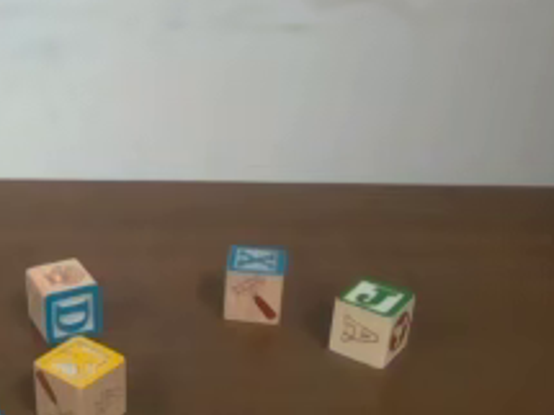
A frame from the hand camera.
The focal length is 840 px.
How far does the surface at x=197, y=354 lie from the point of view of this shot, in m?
0.426
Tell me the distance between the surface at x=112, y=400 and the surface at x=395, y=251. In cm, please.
24.4
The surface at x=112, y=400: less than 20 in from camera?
yep
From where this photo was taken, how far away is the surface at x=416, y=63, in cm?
61.9
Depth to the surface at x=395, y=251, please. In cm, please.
55.2
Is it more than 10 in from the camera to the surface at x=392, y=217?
yep
